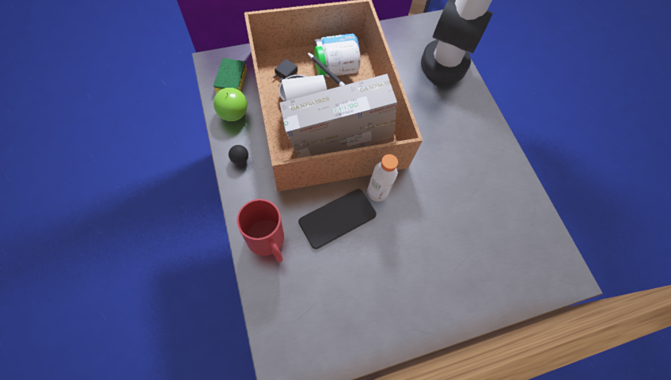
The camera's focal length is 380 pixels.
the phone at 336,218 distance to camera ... 79.7 centimetres
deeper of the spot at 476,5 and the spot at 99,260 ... the spot at 99,260
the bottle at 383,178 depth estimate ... 73.3 centimetres
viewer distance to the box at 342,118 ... 70.3 centimetres
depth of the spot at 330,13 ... 91.5 centimetres
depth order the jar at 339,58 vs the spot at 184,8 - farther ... the spot at 184,8
